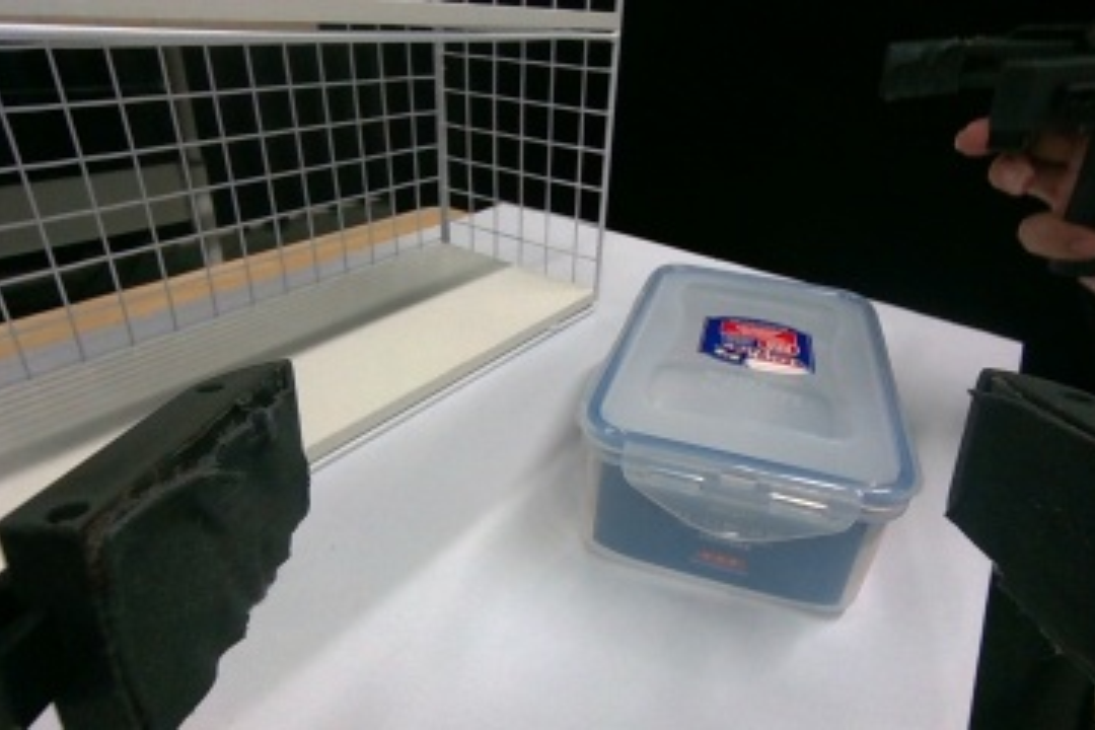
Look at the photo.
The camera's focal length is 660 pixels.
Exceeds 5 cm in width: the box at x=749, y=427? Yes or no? yes
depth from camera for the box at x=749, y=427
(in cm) roughly 25.7 cm
